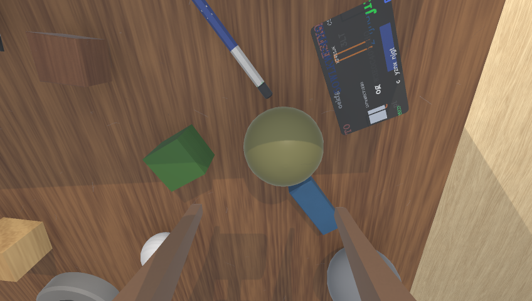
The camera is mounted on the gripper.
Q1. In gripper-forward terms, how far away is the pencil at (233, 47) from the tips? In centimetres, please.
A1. about 7.6 centimetres

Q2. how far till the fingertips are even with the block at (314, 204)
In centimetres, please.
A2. about 7.1 centimetres

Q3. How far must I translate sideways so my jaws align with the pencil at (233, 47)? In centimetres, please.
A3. left by 2.5 centimetres

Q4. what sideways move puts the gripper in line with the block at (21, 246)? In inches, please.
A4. left by 9.3 inches

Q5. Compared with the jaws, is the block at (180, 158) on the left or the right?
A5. left

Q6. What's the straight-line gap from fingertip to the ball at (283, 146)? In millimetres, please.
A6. about 38 millimetres

